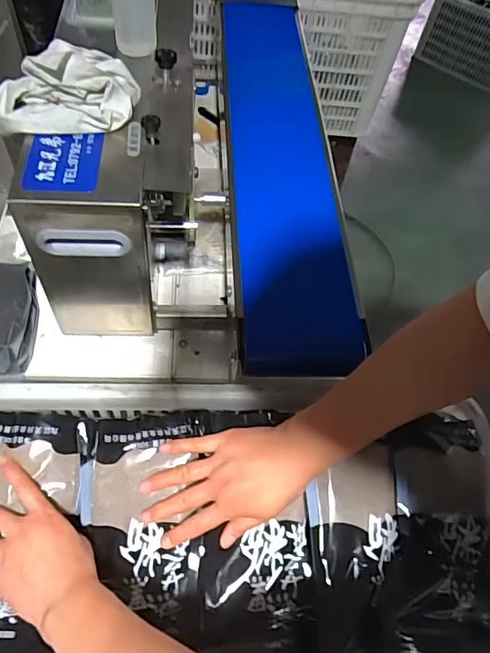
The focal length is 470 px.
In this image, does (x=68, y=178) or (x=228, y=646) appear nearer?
(x=228, y=646)

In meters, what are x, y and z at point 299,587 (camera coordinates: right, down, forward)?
(0.051, 0.250, 0.452)

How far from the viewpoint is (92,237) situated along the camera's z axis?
19.63 inches

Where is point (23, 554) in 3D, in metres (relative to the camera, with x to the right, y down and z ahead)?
(-0.195, 0.201, 0.402)

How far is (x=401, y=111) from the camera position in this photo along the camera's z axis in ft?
7.655

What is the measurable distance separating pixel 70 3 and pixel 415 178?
153.0 cm

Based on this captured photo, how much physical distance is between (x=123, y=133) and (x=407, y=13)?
967 millimetres

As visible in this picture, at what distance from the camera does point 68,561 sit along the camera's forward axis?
40.0 cm

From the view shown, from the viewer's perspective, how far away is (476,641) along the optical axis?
0.471 metres

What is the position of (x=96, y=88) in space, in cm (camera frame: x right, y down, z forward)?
(-16.0, -25.6, 49.7)

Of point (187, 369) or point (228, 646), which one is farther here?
point (187, 369)

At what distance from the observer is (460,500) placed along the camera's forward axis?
0.490 m

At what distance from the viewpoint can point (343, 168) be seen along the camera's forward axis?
159.8 cm

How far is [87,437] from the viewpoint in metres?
0.482

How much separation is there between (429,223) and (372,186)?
25.5cm

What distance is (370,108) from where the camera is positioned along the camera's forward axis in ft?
4.392

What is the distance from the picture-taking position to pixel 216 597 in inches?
17.38

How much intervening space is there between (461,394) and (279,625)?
27.2 cm

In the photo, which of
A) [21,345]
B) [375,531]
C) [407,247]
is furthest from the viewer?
[407,247]

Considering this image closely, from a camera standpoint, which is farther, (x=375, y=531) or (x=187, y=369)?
(x=187, y=369)

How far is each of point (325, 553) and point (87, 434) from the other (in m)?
0.263

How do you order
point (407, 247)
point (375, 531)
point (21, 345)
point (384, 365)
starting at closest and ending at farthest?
point (384, 365) → point (375, 531) → point (21, 345) → point (407, 247)

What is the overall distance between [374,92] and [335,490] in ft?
3.861
